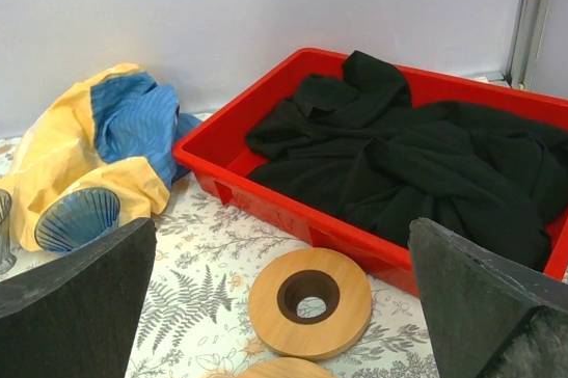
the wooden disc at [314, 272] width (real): 11.8 cm
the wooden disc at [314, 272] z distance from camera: 45.3 cm
